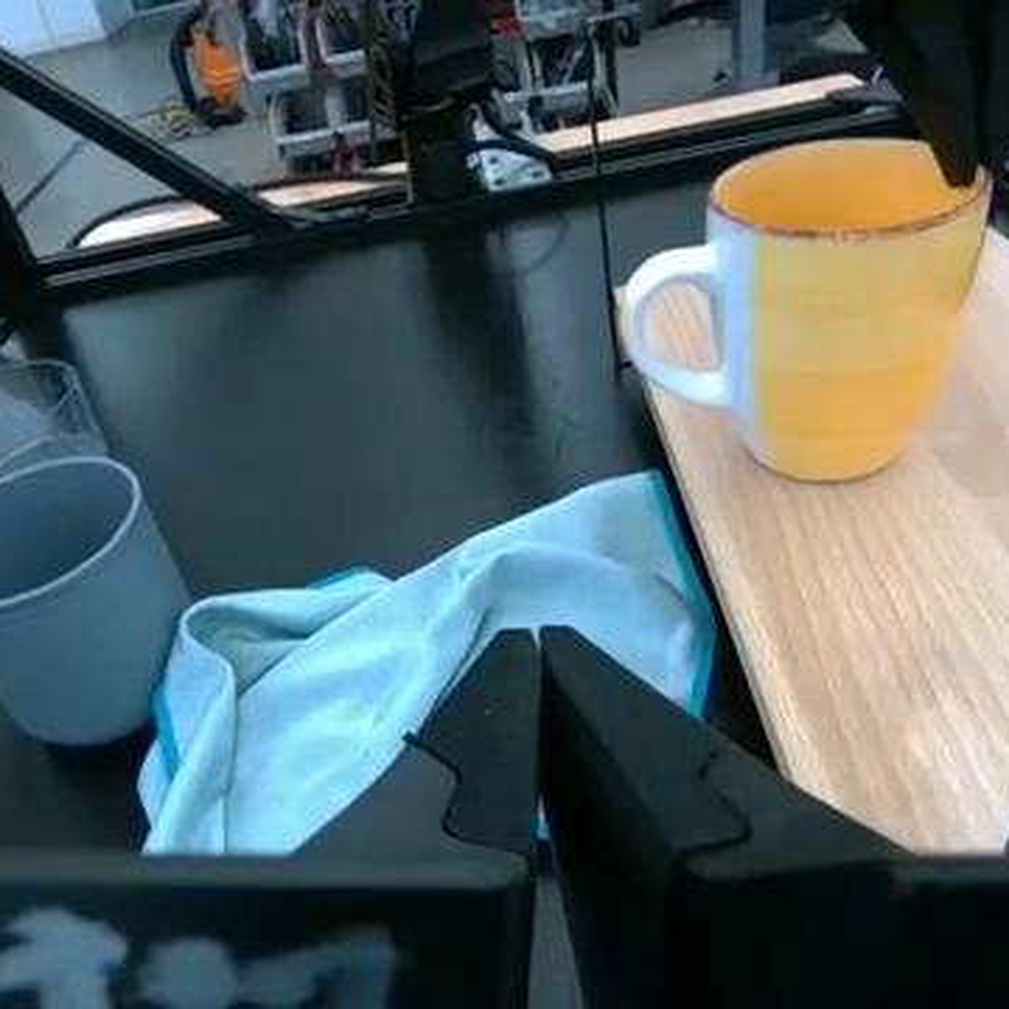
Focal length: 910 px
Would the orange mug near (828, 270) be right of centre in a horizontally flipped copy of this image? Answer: no
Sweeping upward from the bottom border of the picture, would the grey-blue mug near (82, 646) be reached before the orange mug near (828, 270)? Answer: yes
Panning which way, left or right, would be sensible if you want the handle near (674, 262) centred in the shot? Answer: right
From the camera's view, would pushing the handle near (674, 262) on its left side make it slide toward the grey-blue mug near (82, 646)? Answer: no
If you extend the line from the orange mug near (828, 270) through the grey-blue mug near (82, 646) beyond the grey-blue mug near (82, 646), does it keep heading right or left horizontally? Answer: left
